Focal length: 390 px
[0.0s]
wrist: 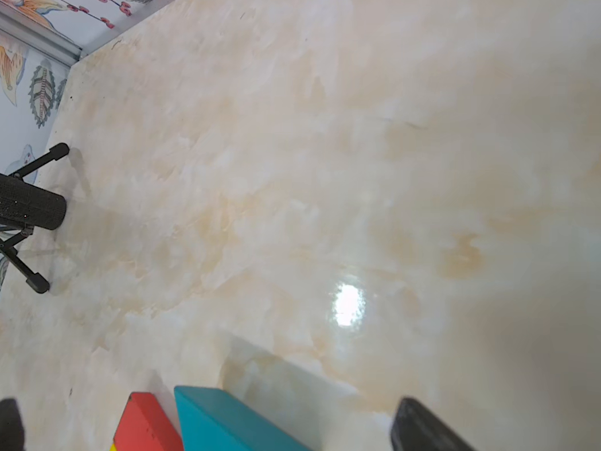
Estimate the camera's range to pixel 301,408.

0.162 m

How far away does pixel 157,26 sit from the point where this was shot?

0.339 m

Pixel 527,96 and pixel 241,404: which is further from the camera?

Pixel 241,404

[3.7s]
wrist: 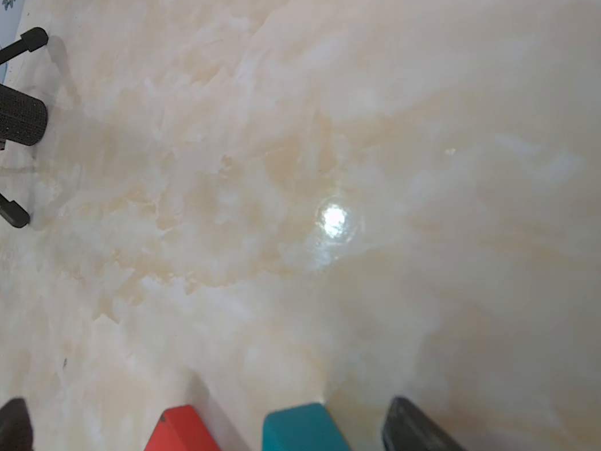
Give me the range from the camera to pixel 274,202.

0.146 m

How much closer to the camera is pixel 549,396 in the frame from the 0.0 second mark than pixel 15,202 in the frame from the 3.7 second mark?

0.165 m

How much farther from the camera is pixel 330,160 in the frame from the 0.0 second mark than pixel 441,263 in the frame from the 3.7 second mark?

0.068 m

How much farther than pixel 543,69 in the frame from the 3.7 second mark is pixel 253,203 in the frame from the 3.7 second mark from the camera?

0.041 m

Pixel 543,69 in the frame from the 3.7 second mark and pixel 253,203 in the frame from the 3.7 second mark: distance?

0.092 m

